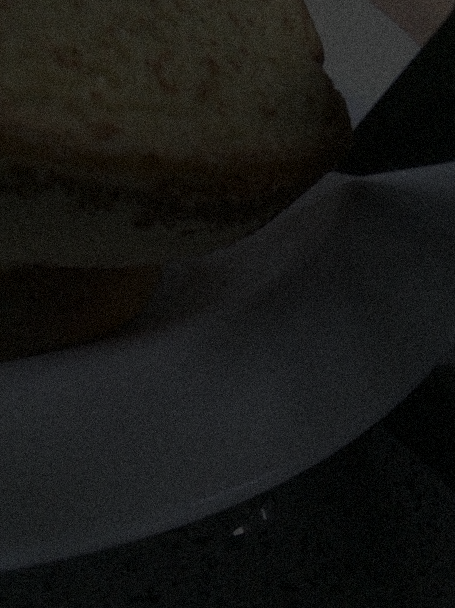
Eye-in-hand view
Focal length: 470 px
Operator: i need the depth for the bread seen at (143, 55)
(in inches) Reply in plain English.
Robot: It's roughly 1.9 inches from the lens.
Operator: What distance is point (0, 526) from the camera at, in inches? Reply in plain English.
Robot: Depth: 1.9 inches.
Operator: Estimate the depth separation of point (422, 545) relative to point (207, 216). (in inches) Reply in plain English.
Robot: Point (422, 545) is farther by 1.3 inches.
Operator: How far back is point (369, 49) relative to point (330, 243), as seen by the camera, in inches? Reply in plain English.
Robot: by 1.7 inches
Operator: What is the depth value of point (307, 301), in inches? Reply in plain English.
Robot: Looks like 2.9 inches.
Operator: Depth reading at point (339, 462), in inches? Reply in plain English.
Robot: 3.5 inches.
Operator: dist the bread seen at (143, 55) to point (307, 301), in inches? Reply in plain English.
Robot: They're about 1.7 inches apart.
